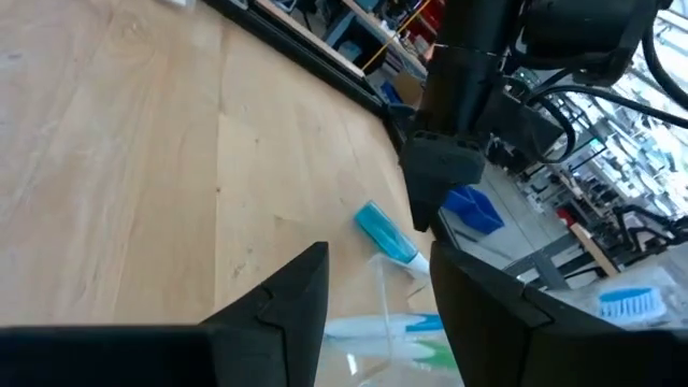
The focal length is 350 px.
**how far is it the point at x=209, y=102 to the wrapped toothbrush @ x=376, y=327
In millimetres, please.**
approx. 231 mm

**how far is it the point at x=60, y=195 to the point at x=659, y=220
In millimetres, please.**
approx. 3293 mm

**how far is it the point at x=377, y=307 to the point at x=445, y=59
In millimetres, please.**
approx. 206 mm

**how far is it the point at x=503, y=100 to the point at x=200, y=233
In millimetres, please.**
approx. 248 mm

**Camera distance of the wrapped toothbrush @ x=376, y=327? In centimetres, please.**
approx. 19.5 cm

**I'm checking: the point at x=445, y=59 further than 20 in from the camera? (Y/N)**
N

